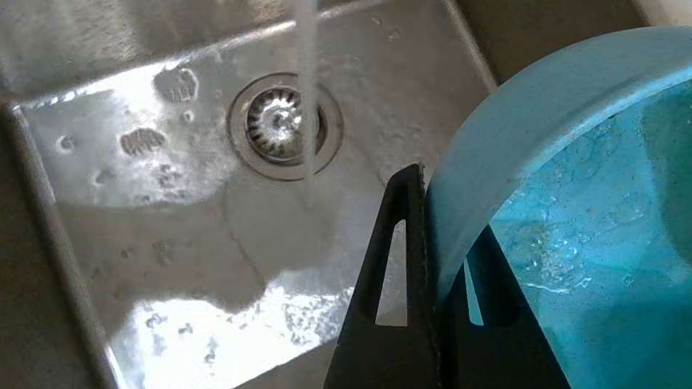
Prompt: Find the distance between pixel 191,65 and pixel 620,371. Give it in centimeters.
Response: 47.3

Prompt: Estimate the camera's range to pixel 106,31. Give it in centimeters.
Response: 44.1

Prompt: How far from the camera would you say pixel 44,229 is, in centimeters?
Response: 45.4

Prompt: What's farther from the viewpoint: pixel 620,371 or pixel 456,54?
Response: pixel 456,54

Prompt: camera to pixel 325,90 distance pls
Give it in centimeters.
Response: 51.2

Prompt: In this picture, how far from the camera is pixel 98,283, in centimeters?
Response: 45.3

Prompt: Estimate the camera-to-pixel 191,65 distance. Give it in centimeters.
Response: 50.4

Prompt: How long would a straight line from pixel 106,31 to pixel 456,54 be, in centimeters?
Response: 34.8

